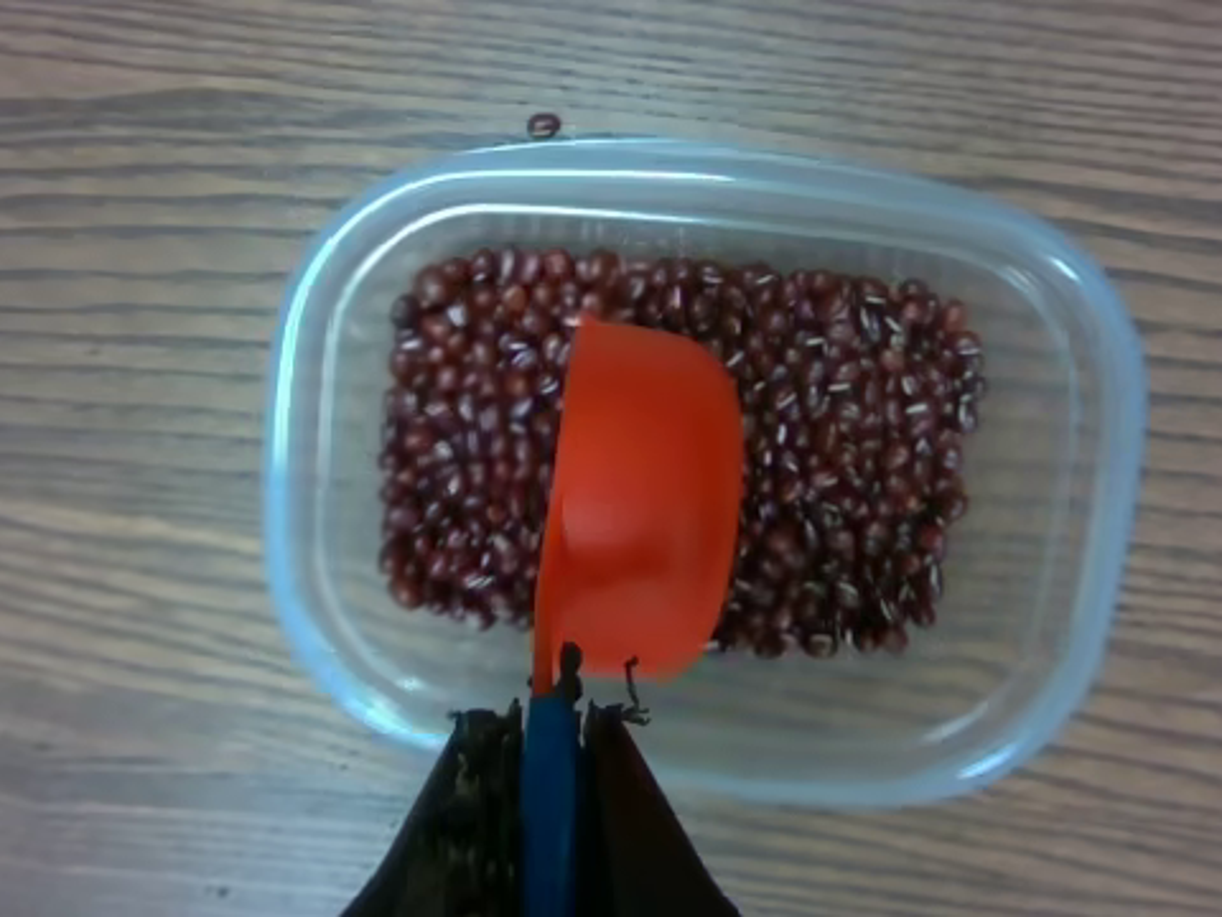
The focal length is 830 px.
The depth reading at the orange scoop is twelve centimetres.
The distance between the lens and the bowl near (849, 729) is twenty-three centimetres.
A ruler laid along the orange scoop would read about five centimetres.
